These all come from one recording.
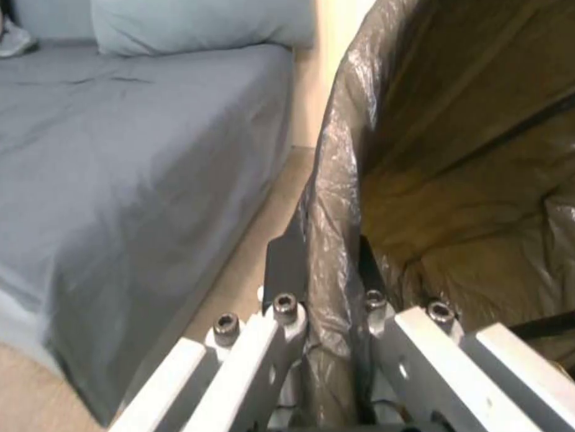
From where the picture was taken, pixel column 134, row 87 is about 68.4 centimeters away.
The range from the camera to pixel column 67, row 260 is 33.7 centimeters.
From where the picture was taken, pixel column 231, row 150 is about 60.6 centimeters away.
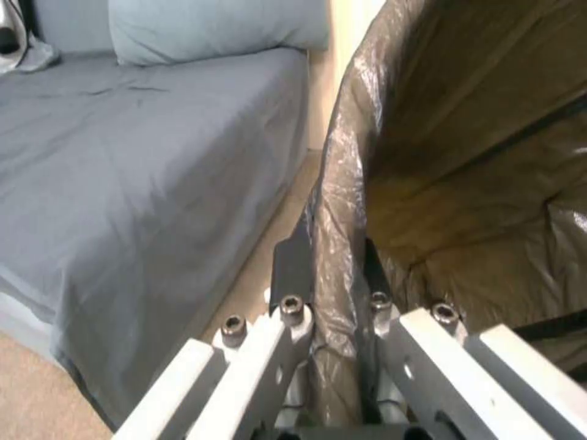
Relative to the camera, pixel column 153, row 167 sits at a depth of 44.9 centimeters.
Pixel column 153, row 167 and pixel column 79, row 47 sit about 92.6 centimeters from each other.
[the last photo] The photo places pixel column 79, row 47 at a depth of 106.4 centimeters.
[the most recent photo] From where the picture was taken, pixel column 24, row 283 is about 33.8 centimeters away.
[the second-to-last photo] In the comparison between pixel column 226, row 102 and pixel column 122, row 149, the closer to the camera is pixel column 122, row 149.
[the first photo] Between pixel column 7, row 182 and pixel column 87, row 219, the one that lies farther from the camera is pixel column 7, row 182.
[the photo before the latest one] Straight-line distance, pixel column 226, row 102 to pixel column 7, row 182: 35.4 centimeters.
